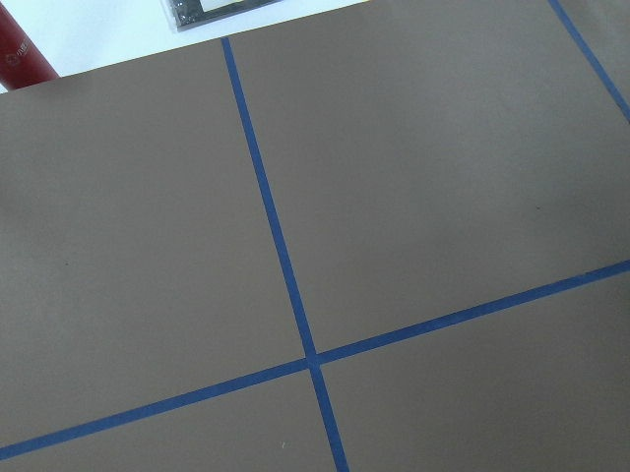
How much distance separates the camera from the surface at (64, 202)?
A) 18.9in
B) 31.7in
A
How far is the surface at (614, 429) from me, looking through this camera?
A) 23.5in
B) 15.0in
B
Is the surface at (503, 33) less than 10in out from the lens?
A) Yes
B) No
B
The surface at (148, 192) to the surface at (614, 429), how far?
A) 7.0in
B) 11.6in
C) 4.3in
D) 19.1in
D
